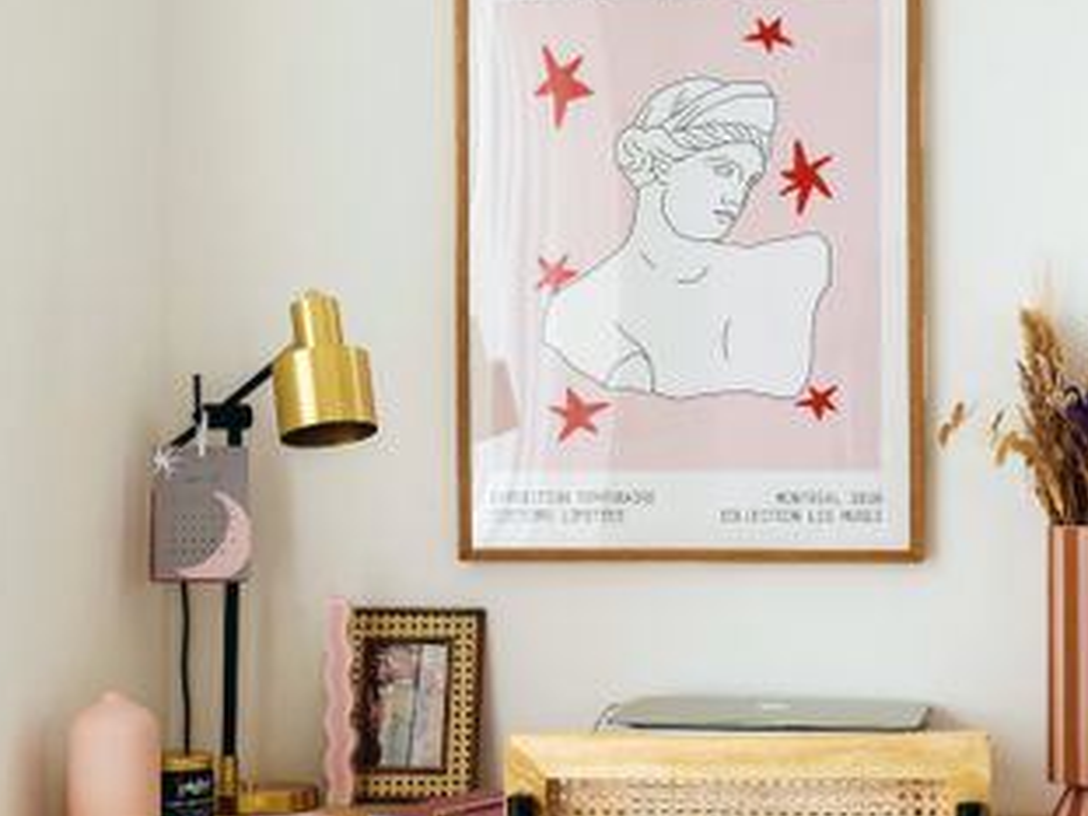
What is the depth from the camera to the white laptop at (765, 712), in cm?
264.5
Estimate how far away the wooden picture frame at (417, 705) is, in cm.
285.9
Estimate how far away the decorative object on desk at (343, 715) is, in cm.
283.6
